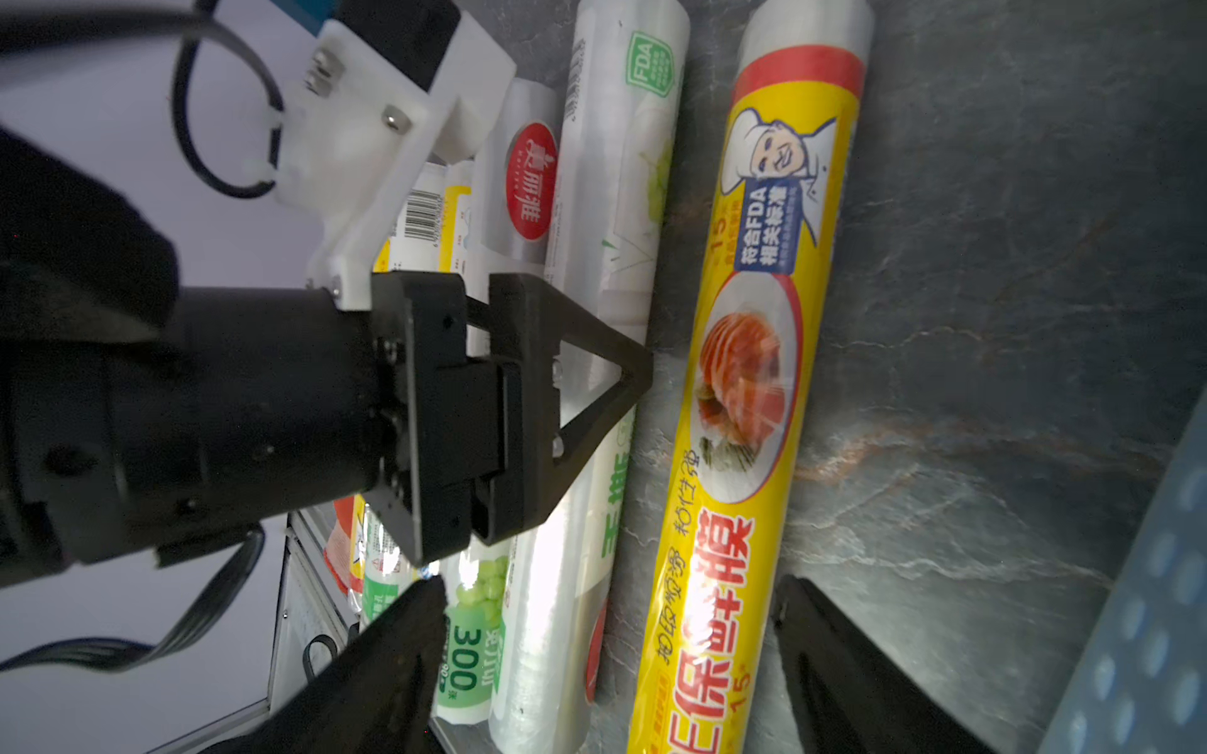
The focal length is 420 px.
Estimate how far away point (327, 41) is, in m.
0.104
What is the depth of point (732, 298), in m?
0.135
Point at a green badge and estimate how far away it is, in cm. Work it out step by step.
Location: (649, 61)
Edge pixels: (642, 88), (660, 40)
Size in pixels = √((660 − 642)² + (88 − 40)²) = 51 px
Physical size ≈ 1.9 cm
Depth = focal length × physical size ÷ size in pixels = 420 × 1.9 ÷ 51 = 15.6 cm
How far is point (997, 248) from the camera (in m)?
0.123
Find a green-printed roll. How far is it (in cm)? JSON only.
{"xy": [466, 659], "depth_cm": 21.3}
